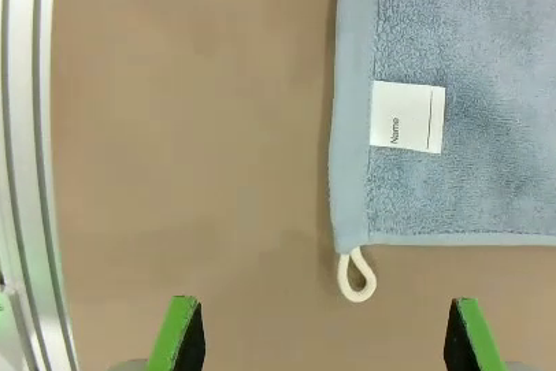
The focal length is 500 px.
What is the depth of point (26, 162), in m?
0.35
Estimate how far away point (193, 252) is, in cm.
24.1
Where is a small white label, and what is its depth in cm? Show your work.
Location: (407, 117)
Endpoints: (370, 114), (443, 120)
Span in the image = √((443 - 370)² + (120 - 114)²) = 73 px
Physical span ≈ 3.6 cm
Distance = focal length × physical span / span in the image = 500 × 3.6 / 73 = 24.7 cm
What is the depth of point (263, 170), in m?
0.23
